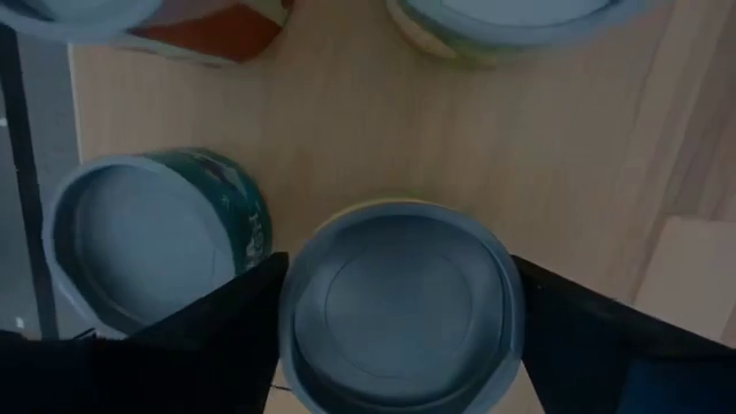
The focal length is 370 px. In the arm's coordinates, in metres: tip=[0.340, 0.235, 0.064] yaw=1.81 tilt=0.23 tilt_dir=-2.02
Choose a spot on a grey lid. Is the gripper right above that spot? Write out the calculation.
Grey lid: at (396, 305)
Going straight down, the gripper lands at: (404, 275)
Error right in the picture ≈ -0.001 m
Error up in the picture ≈ -0.005 m
Picture right, in the arm's axes = (cos(yaw), sin(yaw)) = (cos(1.81), sin(1.81)) = (-0.237, 0.972)
Picture up, in the arm's axes = (-sin(yaw), cos(yaw)) = (-0.972, -0.237)
Move = error right × picture right + error up × picture up = -0.001 × (-0.237, 0.972) + (-0.005) × (-0.972, -0.237) = (0.005, 0.000) m
New position = tip + move = (0.340, 0.235) + (0.005, 0.000) = (0.345, 0.235) m
Distance to move = √(0.005² + 0.000²) = 0.005 m
Lined up (within 0.02 m)? 0.005 < 0.02, so yes
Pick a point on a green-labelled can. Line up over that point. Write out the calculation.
Green-labelled can: at (151, 248)
Going straight down, the gripper lands at: (404, 275)
Error right in the picture ≈ -0.081 m
Error up in the picture ≈ 0.005 m
Picture right, in the arm's axes = (cos(yaw), sin(yaw)) = (cos(1.81), sin(1.81)) = (-0.237, 0.972)
Picture up, in the arm's axes = (-sin(yaw), cos(yaw)) = (-0.972, -0.237)
Move = error right × picture right + error up × picture up = -0.081 × (-0.237, 0.972) + 0.005 × (-0.972, -0.237) = (0.014, -0.080) m
New position = tip + move = (0.340, 0.235) + (0.014, -0.080) = (0.354, 0.155) m
Distance to move = √(0.014² + (-0.080)²) = 0.081 m
Lined up to begin with (within 0.02 m)? 0.081 ≥ 0.02, so no
